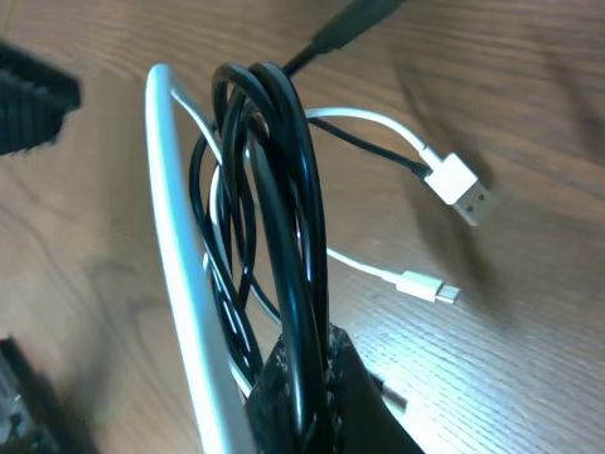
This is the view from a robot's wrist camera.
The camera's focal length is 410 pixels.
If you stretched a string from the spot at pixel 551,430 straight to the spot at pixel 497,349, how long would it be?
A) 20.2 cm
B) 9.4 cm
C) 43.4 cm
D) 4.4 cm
D
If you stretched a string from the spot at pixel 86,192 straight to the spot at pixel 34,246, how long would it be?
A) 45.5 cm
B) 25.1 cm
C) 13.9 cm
C
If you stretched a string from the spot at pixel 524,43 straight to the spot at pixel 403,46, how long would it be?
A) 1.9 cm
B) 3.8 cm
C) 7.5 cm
C
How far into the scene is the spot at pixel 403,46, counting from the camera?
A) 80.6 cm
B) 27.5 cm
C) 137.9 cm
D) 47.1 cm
B
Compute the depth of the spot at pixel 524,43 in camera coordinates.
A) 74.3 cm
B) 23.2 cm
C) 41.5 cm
B
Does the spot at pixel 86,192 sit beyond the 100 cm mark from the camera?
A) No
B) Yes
A
